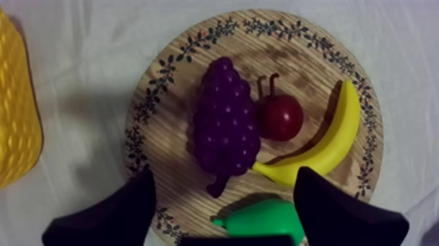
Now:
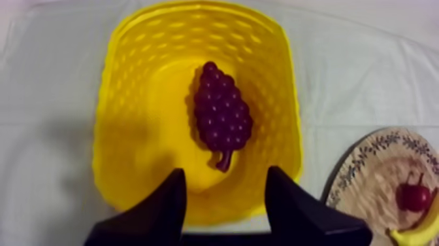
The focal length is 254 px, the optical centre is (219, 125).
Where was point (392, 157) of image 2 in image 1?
[230, 55]
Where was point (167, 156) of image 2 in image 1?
out of view
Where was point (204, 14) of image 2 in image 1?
out of view
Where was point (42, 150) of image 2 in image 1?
out of view
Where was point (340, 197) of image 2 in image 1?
[143, 134]
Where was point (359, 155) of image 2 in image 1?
[160, 70]
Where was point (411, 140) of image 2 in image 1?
[264, 22]
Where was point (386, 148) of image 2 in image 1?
[212, 46]
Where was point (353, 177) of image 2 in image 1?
[156, 103]
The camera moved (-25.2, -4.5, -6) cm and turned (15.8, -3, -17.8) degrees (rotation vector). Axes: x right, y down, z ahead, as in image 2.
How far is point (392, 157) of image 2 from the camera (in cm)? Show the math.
In image 1: (230, 55)
Lens distortion: too large to triangulate
Depth by eye ≈ 34.7 cm
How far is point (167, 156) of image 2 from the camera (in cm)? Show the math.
In image 1: out of view, so can't triangulate
Depth by eye ≈ 31.9 cm
